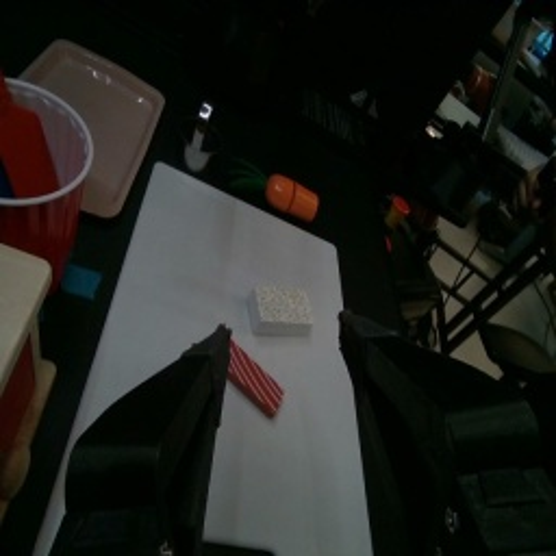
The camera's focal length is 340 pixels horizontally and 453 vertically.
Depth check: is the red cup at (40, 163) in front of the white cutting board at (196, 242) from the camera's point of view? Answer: yes
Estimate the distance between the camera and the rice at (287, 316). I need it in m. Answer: approx. 0.406 m
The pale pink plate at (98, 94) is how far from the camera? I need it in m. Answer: approx. 0.480 m
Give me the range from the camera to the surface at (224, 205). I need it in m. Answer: approx. 0.474 m
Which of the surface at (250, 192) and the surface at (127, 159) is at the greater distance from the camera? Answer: the surface at (250, 192)
